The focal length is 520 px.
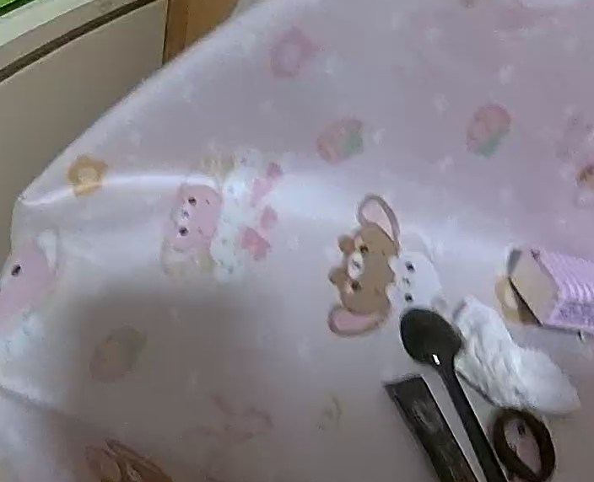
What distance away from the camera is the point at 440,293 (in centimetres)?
28.4

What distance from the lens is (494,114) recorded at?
26.5 cm

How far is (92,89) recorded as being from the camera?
543 mm

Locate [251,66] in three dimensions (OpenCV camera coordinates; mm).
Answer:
(-23, -88, 248)

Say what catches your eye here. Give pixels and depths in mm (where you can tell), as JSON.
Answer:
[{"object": "black ring", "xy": [524, 447]}, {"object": "black sachet", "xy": [444, 467], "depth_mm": 200}, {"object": "pink cartoon-print cloth", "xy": [423, 163], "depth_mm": 291}, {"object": "crumpled white tissue", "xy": [515, 366], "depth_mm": 240}, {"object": "black plastic spoon", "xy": [444, 370], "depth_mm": 242}, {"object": "purple checked tissue pack", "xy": [583, 302], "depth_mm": 257}]

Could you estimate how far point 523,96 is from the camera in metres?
0.254

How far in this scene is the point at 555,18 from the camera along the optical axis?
224 millimetres

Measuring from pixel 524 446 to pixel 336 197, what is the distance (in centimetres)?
17.3

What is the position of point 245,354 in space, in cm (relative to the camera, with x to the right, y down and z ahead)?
(-2.4, 5.1, 23.0)

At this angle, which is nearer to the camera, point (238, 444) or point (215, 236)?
point (238, 444)

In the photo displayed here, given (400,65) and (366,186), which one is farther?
(366,186)

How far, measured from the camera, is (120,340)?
0.223m

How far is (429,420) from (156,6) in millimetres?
577

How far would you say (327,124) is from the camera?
27.9 cm

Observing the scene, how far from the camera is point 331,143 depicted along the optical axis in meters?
0.289

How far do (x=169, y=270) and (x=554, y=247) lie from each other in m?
0.235

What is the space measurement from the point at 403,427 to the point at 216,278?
0.385ft

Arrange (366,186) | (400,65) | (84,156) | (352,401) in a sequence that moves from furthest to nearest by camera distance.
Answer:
(366,186) > (84,156) > (400,65) > (352,401)
